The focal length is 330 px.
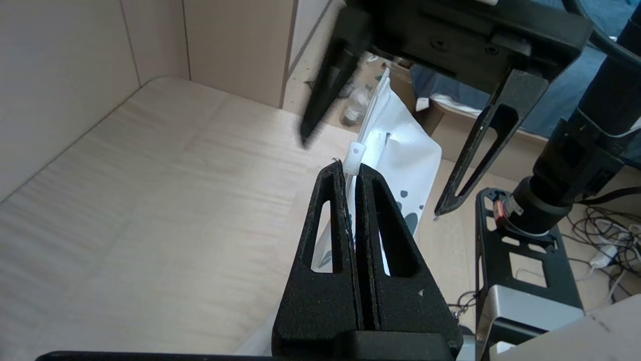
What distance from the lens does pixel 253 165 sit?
13.77 inches

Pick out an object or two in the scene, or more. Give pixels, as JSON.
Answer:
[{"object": "white zip slider", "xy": [355, 155]}]

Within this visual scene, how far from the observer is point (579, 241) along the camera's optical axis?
142.1cm

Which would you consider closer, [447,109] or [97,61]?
[97,61]

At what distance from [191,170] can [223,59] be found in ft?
0.482

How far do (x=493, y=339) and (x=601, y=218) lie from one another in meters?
1.481

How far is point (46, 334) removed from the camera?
216 millimetres

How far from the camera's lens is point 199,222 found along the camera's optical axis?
0.972 ft

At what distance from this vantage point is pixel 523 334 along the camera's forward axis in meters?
0.442

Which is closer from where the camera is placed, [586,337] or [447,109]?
[586,337]

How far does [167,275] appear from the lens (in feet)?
0.852

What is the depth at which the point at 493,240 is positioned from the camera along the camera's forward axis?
548 mm

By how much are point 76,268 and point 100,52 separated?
0.689ft

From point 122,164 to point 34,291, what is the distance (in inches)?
5.08

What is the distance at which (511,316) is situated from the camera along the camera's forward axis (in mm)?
453

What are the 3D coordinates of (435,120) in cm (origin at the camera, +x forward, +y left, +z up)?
(144.8, -50.4, 29.3)

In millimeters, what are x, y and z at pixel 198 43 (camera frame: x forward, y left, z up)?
(382, 146, 167)
